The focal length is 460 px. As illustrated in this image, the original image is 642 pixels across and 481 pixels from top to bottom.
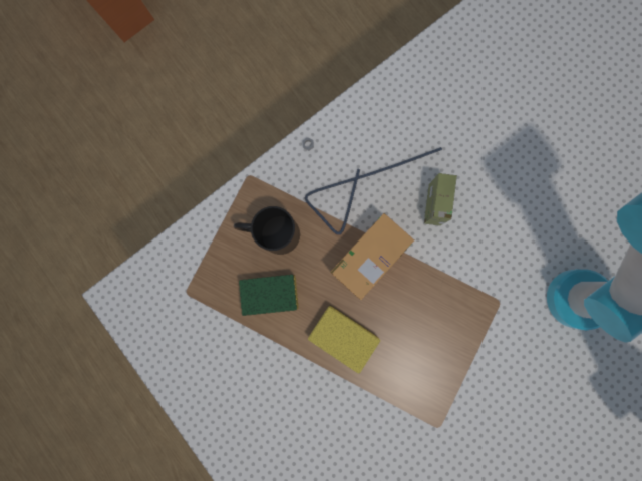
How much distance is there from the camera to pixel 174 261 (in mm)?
814

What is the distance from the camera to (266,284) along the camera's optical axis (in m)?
0.764

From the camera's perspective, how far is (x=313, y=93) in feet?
5.580

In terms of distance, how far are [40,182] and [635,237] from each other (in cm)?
186.1

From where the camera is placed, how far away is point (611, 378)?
764 mm

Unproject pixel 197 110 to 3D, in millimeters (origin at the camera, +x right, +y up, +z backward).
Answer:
(-462, 485, -1713)

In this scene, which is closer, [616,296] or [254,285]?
[616,296]

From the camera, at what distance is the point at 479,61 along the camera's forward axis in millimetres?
825

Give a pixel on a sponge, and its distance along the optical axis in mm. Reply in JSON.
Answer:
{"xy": [344, 339], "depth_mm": 752}

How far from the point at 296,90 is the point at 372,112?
3.139 ft

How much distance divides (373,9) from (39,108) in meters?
1.316

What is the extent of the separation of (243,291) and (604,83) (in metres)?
0.728

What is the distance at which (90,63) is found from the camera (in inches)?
68.86

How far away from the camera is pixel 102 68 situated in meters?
1.745

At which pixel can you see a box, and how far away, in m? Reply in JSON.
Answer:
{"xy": [372, 256], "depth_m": 0.718}

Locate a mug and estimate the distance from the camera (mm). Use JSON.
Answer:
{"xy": [273, 229], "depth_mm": 806}

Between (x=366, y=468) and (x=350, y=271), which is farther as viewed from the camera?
(x=366, y=468)

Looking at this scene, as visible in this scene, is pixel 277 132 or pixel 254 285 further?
pixel 277 132

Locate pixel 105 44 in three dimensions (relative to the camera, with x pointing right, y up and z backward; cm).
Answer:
(-82.2, 74.9, -175.4)

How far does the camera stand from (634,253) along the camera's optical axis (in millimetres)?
502
